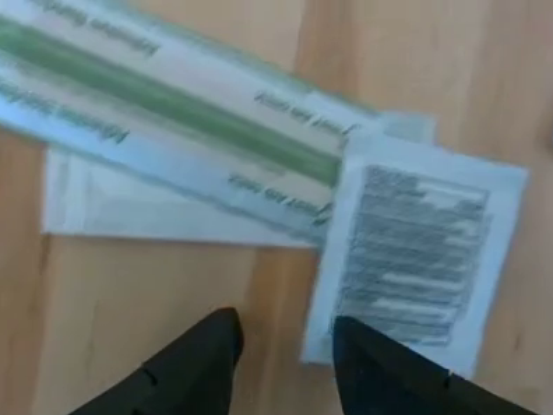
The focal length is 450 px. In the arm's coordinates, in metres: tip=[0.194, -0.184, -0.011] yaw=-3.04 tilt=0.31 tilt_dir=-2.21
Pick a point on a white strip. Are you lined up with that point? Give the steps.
White strip: pixel (133, 211)
Where the gripper would land: (276, 334)
Offset right in the picture ≈ -0.032 m
Offset up in the picture ≈ 0.029 m
Picture right, in the arm's axes = (cos(yaw), sin(yaw)) = (cos(-3.04), sin(-3.04)) = (-0.995, -0.101)
Picture up, in the arm's axes = (-sin(yaw), cos(yaw)) = (0.101, -0.995)
Move = offset right × picture right + offset up × picture up = -0.032 × (-0.995, -0.101) + 0.029 × (0.101, -0.995) = (0.035, -0.026) m
New position = tip + move = (0.194, -0.184) + (0.035, -0.026) = (0.229, -0.210) m
Length of the move = √(0.035² + (-0.026)²) = 0.044 m
Lined up (within 0.02 m)? 0.044 ≥ 0.02, so no
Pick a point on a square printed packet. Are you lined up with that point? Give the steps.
Square printed packet: pixel (419, 259)
Where the gripper would land: (276, 334)
Offset right in the picture ≈ 0.027 m
Offset up in the picture ≈ 0.019 m
Picture right, in the arm's axes = (cos(yaw), sin(yaw)) = (cos(-3.04), sin(-3.04)) = (-0.995, -0.101)
Picture up, in the arm's axes = (-sin(yaw), cos(yaw)) = (0.101, -0.995)
Move = offset right × picture right + offset up × picture up = 0.027 × (-0.995, -0.101) + 0.019 × (0.101, -0.995) = (-0.025, -0.022) m
New position = tip + move = (0.194, -0.184) + (-0.025, -0.022) = (0.169, -0.206) m
Length of the move = √((-0.025)² + (-0.022)²) = 0.033 m
Lined up (within 0.02 m)? 0.033 ≥ 0.02, so no
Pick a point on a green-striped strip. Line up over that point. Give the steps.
Green-striped strip: pixel (161, 97)
Where the gripper would land: (276, 334)
Offset right in the picture ≈ -0.027 m
Offset up in the picture ≈ 0.051 m
Picture right, in the arm's axes = (cos(yaw), sin(yaw)) = (cos(-3.04), sin(-3.04)) = (-0.995, -0.101)
Picture up, in the arm's axes = (-sin(yaw), cos(yaw)) = (0.101, -0.995)
Move = offset right × picture right + offset up × picture up = -0.027 × (-0.995, -0.101) + 0.051 × (0.101, -0.995) = (0.032, -0.048) m
New position = tip + move = (0.194, -0.184) + (0.032, -0.048) = (0.226, -0.232) m
Length of the move = √(0.032² + (-0.048)²) = 0.058 m
Lined up before moving (within 0.02 m)? 0.058 ≥ 0.02, so no
